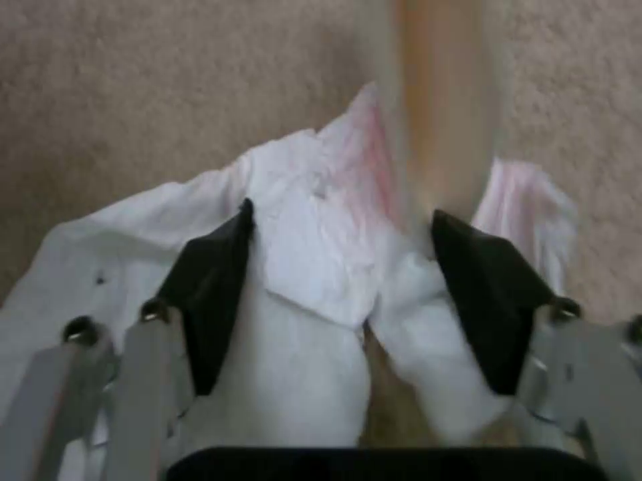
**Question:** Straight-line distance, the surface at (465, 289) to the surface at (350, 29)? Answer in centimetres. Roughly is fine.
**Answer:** about 12 centimetres

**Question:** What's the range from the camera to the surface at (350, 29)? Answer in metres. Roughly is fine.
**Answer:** about 0.17 metres

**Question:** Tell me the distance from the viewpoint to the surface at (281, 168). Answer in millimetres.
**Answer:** about 138 millimetres

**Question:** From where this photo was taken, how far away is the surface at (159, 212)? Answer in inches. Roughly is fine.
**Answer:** about 5 inches

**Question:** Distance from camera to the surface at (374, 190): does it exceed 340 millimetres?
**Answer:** no

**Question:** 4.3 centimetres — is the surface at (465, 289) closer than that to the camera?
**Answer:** no

